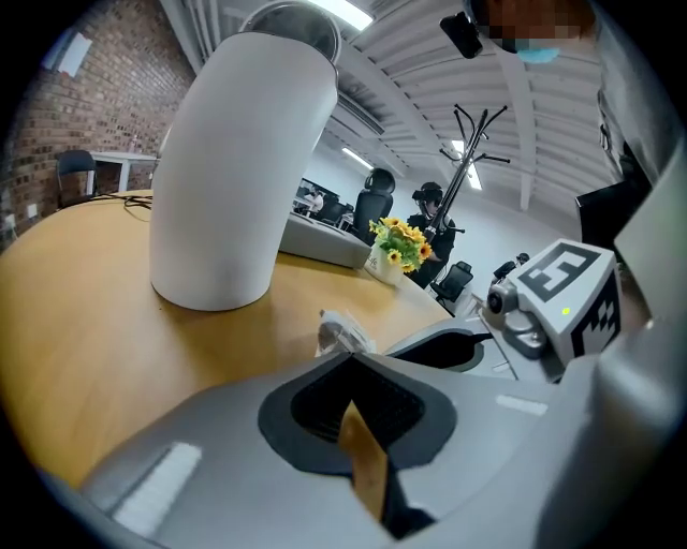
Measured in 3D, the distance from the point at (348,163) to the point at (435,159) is 261 cm.
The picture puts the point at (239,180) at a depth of 8 cm.
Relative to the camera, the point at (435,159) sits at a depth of 252 cm.
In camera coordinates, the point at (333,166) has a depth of 418 cm.
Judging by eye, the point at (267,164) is 8 cm from the camera.
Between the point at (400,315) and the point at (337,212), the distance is 278 cm.
